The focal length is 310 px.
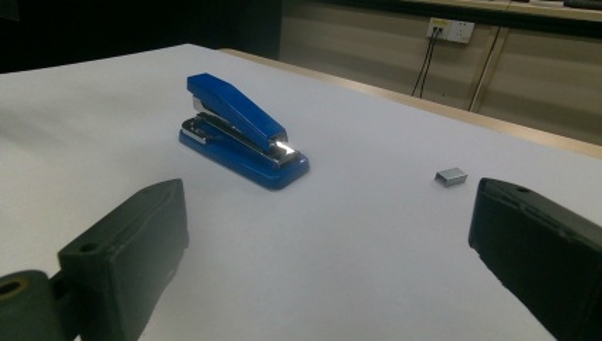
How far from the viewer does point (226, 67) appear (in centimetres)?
52.1

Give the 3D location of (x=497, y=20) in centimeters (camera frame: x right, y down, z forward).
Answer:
(76.3, -57.9, 118.5)

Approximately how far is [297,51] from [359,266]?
1.657 m

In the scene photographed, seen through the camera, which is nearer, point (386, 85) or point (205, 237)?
point (205, 237)

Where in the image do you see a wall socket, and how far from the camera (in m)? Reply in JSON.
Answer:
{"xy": [450, 29], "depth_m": 1.274}

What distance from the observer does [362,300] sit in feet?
0.556

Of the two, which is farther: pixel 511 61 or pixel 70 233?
pixel 511 61

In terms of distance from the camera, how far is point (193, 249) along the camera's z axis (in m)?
0.194

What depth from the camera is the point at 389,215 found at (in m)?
0.230

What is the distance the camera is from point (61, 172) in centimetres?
25.1

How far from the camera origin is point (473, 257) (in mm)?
199

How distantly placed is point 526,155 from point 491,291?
0.202m

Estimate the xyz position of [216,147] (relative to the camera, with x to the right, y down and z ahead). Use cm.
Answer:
(-7.5, -2.1, 27.7)

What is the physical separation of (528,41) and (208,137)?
139.4 cm

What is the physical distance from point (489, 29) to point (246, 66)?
115.7 cm

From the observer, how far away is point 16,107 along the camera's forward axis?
1.143 ft

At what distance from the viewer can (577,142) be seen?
393 mm

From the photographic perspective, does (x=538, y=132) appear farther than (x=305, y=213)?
Yes
